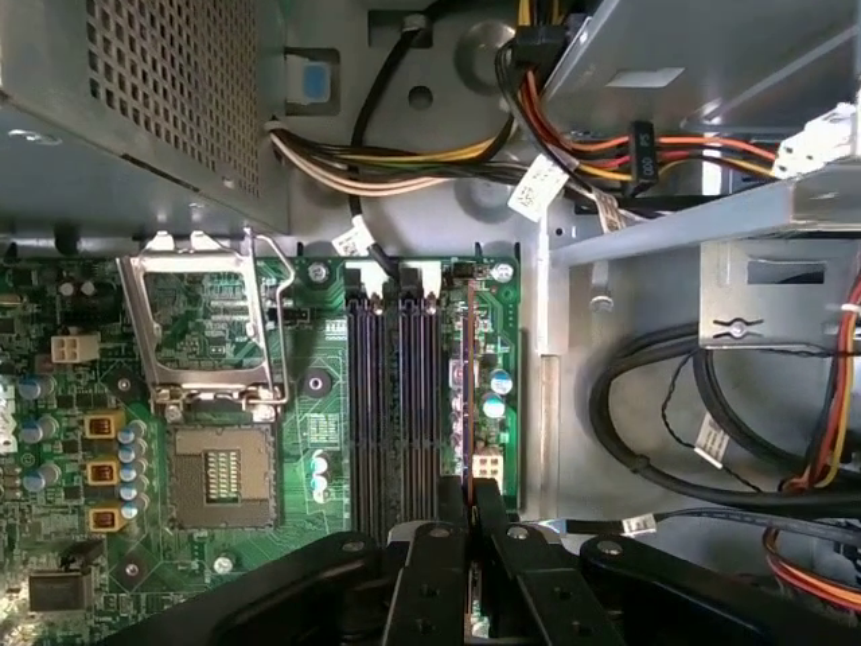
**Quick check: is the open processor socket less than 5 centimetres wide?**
yes

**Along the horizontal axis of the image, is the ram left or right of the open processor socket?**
right

